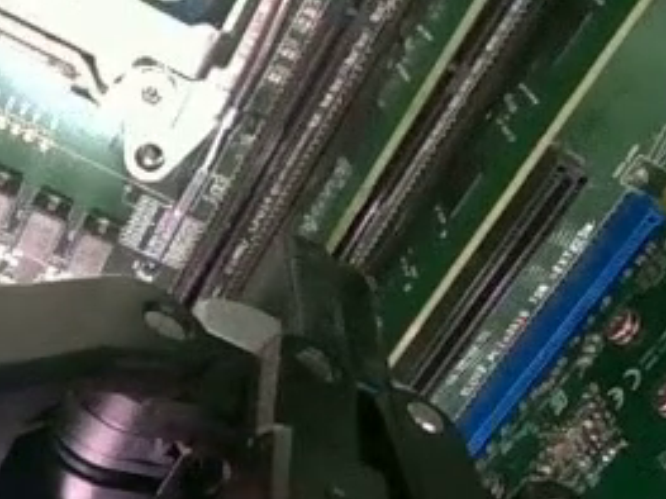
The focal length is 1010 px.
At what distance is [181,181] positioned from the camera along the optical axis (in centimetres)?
19.0

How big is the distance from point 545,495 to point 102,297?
61 mm

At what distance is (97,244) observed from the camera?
0.19 m

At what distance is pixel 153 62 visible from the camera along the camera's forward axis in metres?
0.18

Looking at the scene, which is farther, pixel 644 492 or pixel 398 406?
pixel 644 492

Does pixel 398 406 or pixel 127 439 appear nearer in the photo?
pixel 127 439

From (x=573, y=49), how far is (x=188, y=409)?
3.44 inches

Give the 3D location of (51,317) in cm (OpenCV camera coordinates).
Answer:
(-3.0, 0.7, 10.5)

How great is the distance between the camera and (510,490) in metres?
0.19

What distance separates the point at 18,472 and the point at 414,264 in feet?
0.33

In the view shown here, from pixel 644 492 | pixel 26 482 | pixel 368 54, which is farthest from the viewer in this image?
pixel 368 54

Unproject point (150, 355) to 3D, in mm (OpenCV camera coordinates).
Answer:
(-21, 12, 112)

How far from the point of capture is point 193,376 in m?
0.12

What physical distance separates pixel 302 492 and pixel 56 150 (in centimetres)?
11.2

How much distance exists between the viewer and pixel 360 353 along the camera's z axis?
14.3 cm

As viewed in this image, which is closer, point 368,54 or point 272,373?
point 272,373

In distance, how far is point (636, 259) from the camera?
0.627ft

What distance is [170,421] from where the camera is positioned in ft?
0.37

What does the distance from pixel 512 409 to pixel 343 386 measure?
3.32 inches

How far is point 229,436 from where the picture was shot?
11.6cm

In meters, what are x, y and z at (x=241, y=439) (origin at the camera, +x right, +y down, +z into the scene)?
(-0.011, 0.022, 0.114)

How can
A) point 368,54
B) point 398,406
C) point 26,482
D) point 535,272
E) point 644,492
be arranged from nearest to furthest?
1. point 26,482
2. point 398,406
3. point 644,492
4. point 368,54
5. point 535,272
